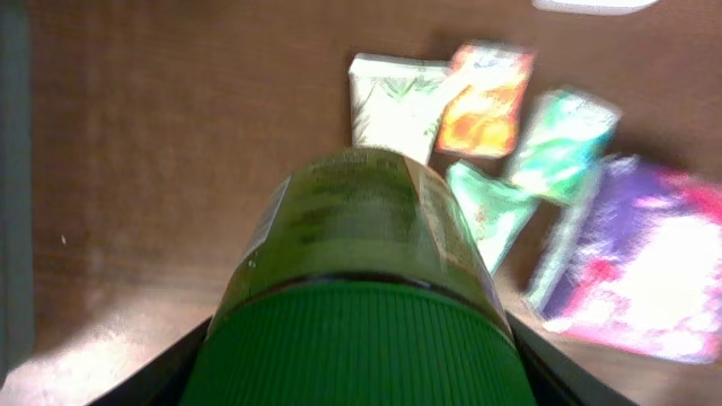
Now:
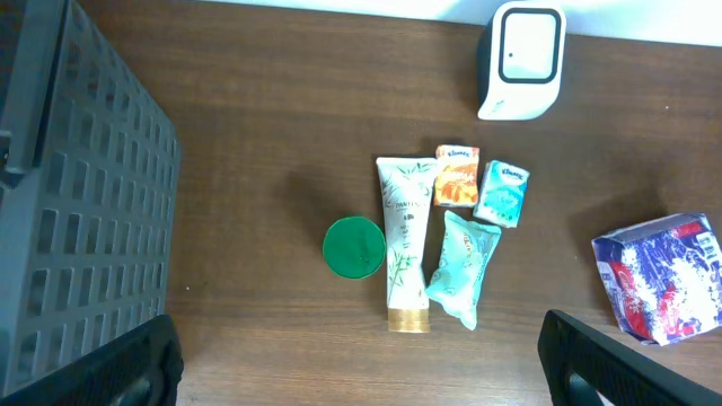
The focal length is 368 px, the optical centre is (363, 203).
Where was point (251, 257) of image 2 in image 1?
[151, 203]
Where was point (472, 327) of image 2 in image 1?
hidden
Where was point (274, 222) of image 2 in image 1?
[186, 154]
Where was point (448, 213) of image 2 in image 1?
[458, 167]
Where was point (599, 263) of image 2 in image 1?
hidden
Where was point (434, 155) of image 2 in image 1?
[451, 62]
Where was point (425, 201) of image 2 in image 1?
[422, 145]
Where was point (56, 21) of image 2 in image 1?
out of view
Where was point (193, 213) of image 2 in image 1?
[61, 129]
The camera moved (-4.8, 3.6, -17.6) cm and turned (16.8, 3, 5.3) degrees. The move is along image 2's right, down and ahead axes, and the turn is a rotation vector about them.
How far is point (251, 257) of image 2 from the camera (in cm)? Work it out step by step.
In image 1: (151, 203)
Lens distortion: small
Corrected for the turn = (151, 203) rotated by (-16.8, -3, -5.3) degrees = (118, 339)
Disparity in x = 118 - 251 = -133 px
Pixels from centre = 118 - 363 = -245 px
Depth = (focal length * move right - pixels from centre * move ahead) / disparity = (368 * (-4.8) - (-245) * (-17.6)) / (-133) = (-1766.4 - 4312) / (-133) = -6078.4 / (-133) = 45.7 cm
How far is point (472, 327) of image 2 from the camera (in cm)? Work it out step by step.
In image 1: hidden, so can't triangulate
Depth ~ 43.8 cm
